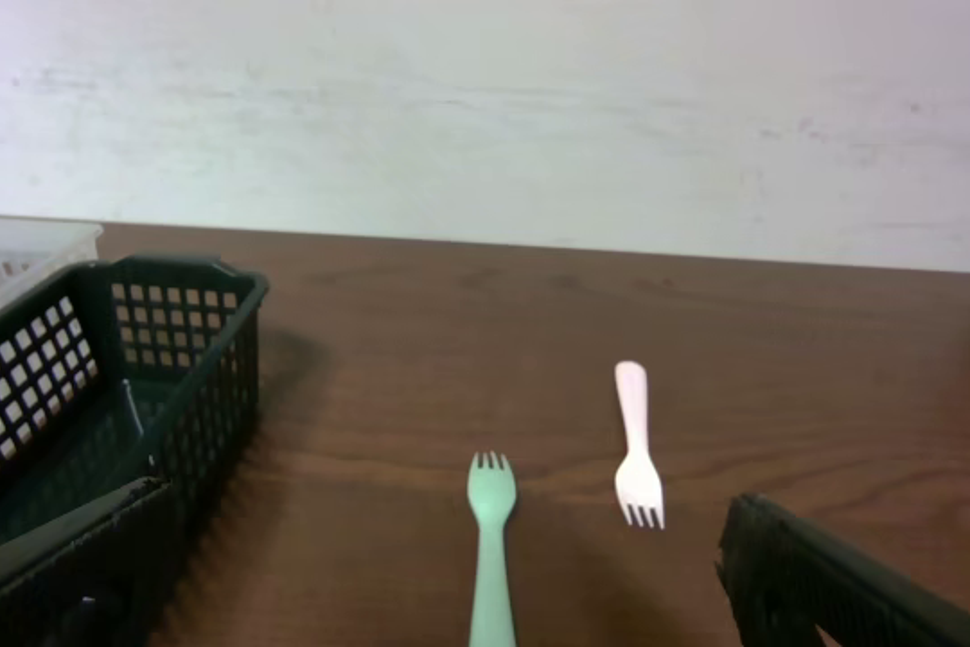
jaws left of the black basket near [38, 448]?
=> no
Taking the green fork near [489, 538] as reference, does the white fork near [636, 441] lie to the right or left of it in the picture?
=> right
Gripper should approach the green fork near [489, 538]. Up or down in the image?
=> down
